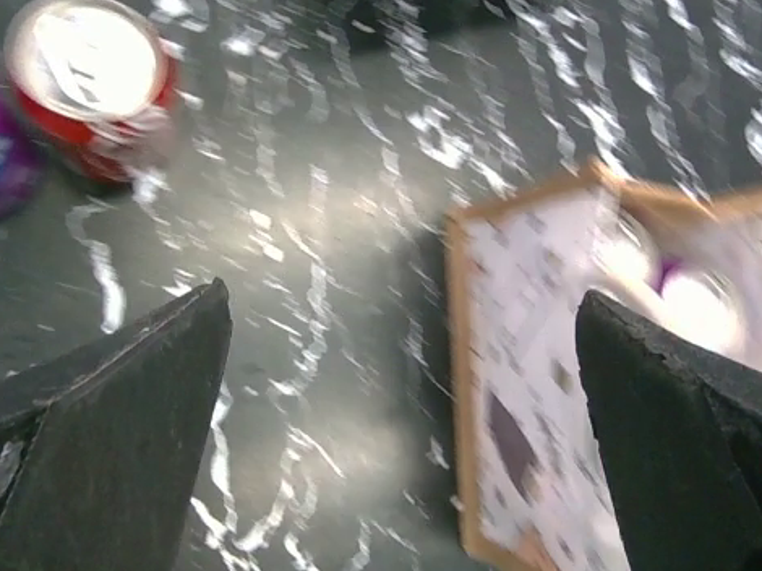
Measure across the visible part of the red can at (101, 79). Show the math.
Physical size ≈ 6.1 cm
Edge pixels: (32, 122), (161, 43)
Size in pixels = sqrt((161 - 32)^2 + (122 - 43)^2) = 151 px
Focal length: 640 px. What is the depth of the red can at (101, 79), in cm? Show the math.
Distance from the camera = focal length * physical size / size in pixels = 640 * 6.1 / 151 = 25.9 cm
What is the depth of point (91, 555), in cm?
8.6
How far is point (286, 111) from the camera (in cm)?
39.9
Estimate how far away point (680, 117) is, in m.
0.505
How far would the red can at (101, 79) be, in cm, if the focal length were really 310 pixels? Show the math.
Distance from the camera = focal length * physical size / size in pixels = 310 * 6.1 / 151 = 12.5 cm
